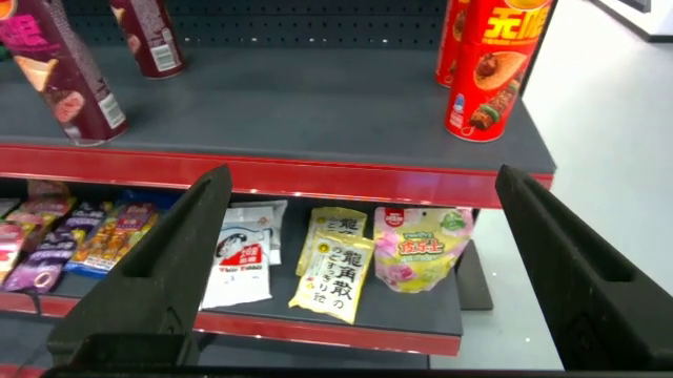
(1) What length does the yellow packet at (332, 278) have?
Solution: 18.4 cm
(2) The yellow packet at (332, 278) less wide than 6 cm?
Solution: Nope
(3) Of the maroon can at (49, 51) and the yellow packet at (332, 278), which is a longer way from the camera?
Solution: The yellow packet
